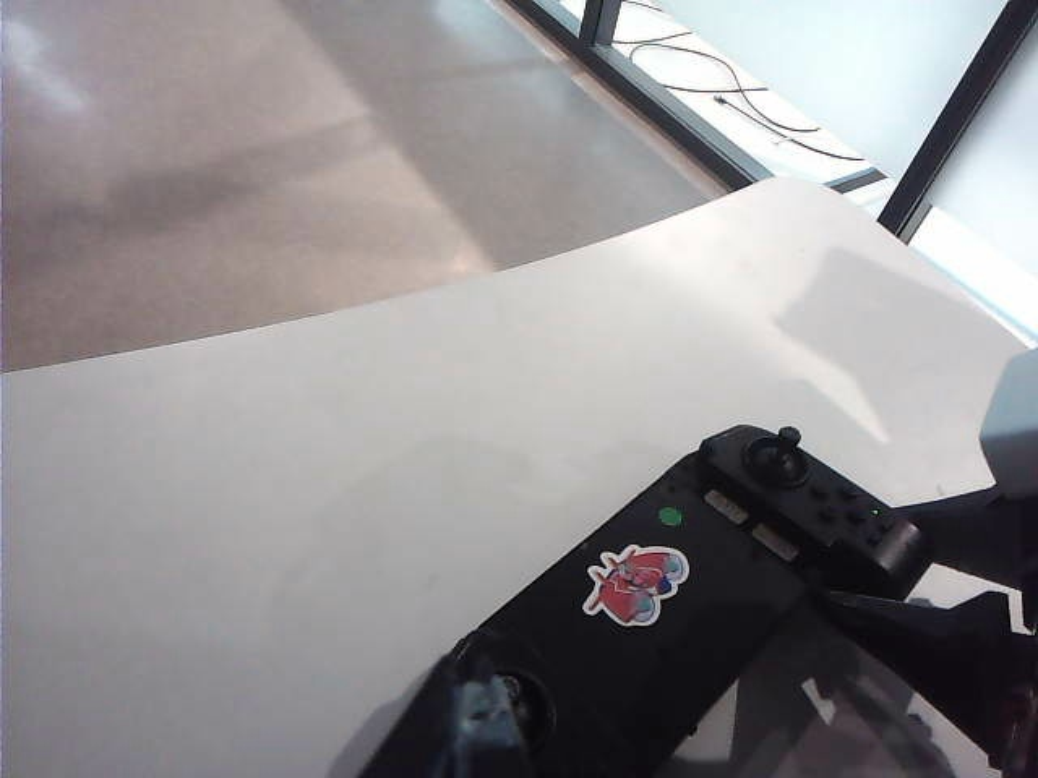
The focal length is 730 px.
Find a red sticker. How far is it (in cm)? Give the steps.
Pixel: (636, 579)
Edges: (592, 580), (676, 590)
Apparent span = sqrt((676 - 592)**2 + (590 - 580)**2) = 85 px
Actual span ~ 3.5 cm
Depth = focal length * actual span / apparent span = 730 * 3.5 / 85 = 30.1 cm
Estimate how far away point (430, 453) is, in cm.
36.0
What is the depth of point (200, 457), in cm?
33.8
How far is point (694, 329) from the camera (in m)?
0.45
